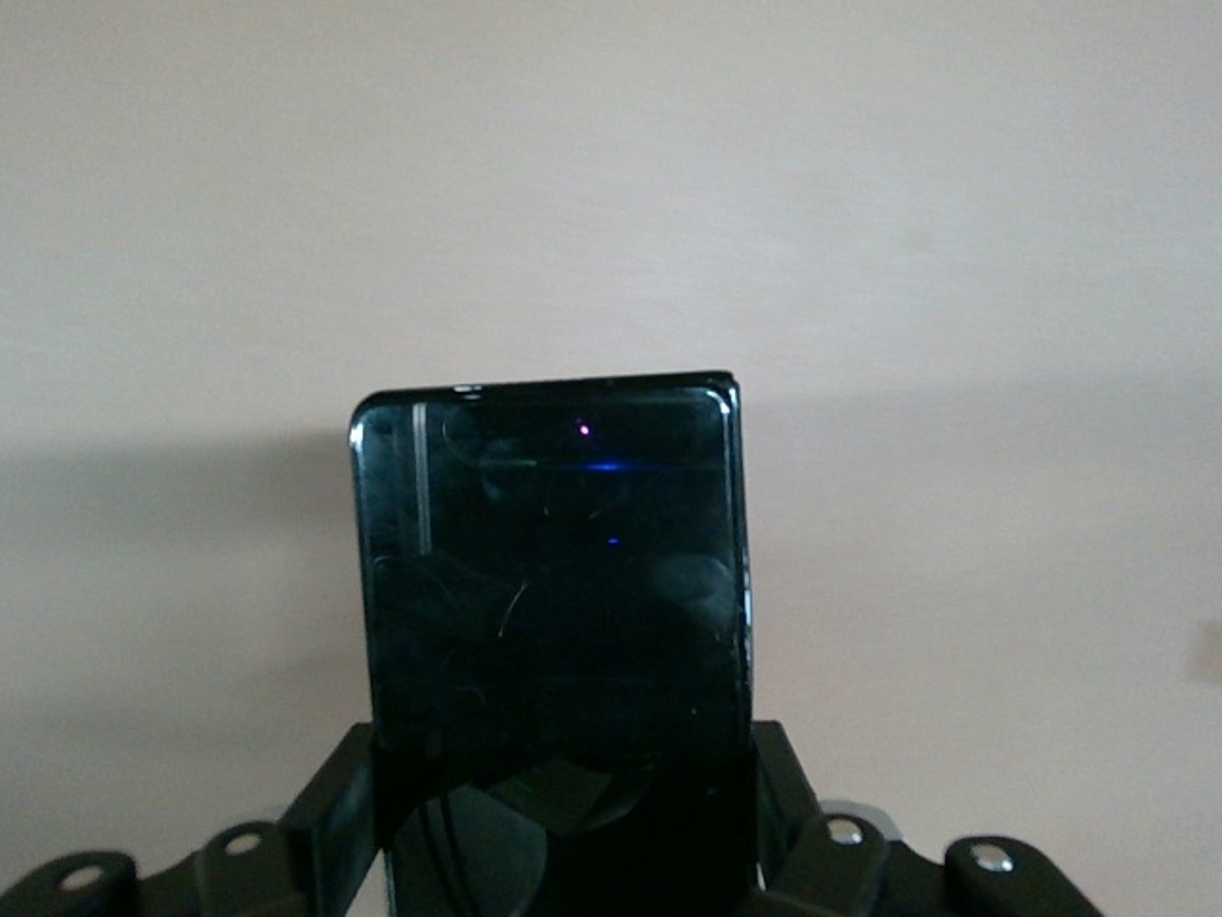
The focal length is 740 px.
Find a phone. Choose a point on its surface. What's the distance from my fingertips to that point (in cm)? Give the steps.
Where the fingertips would meet: pixel (570, 746), depth: about 16.4 cm
Phone: pixel (554, 526), depth: about 12.9 cm
Ahead = object depth - fingertip depth = 12.9 - 16.4 = -3.5 cm
Right of the fingertips: about -0.1 cm
Down from the fingertips: about -5.2 cm
Distance = sqrt(ahead^2 + right^2 + down^2) = sqrt((-3.5)^2 + (-0.1)^2 + (-5.2)^2) = 6.3 cm
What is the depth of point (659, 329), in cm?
23.3
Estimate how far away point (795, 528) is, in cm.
24.8
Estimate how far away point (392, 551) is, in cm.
13.0
